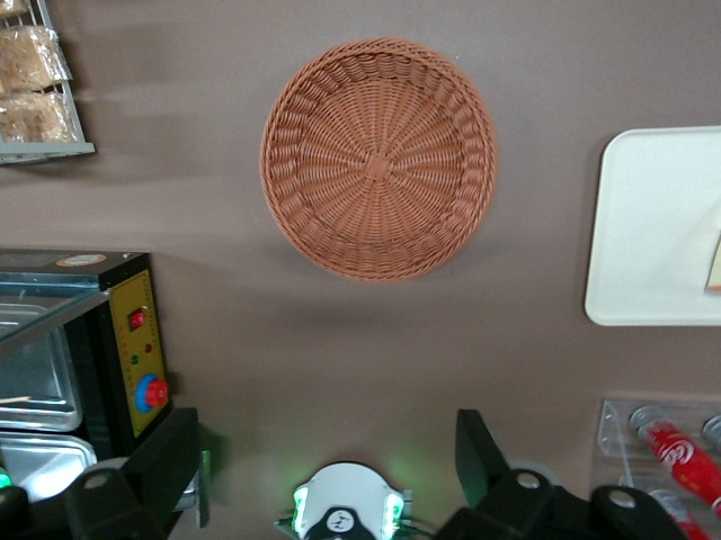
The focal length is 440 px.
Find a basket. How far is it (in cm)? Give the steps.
Location: (379, 156)
Edges: (379, 38), (379, 280)
Size in the image = 280 − 38 = 242 px
Physical size ≈ 28.9 cm
Distance from the camera = focal length × physical size / size in the image = 440 × 28.9 / 242 = 52.5 cm
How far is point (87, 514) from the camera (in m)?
0.093
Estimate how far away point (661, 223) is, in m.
0.576
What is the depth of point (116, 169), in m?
0.625
